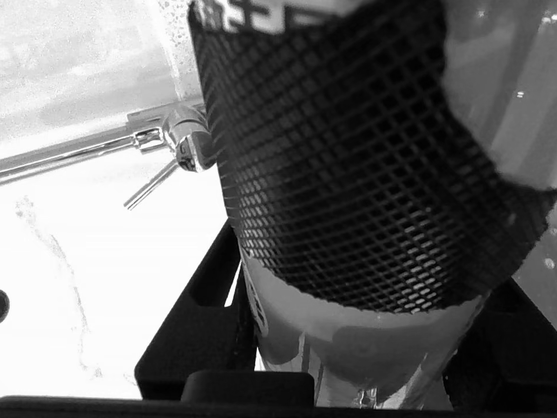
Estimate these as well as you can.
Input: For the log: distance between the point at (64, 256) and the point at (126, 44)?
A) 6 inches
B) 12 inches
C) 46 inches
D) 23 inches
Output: B
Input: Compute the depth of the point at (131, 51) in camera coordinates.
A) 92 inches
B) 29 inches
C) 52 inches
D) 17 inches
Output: D
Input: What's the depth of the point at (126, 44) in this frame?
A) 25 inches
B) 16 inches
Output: B
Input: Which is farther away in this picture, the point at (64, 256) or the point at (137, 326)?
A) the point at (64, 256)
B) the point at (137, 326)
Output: B
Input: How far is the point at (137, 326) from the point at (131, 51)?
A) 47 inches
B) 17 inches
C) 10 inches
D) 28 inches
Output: B
